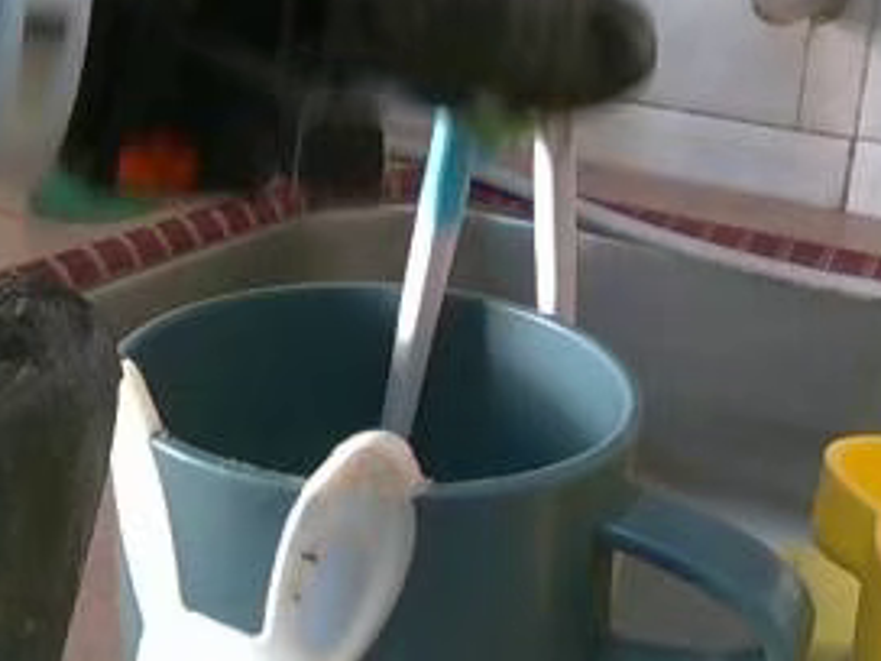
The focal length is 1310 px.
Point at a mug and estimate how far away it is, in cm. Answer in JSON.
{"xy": [377, 659], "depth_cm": 17.5}
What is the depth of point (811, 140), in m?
0.655
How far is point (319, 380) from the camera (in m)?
0.248
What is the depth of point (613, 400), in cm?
20.8
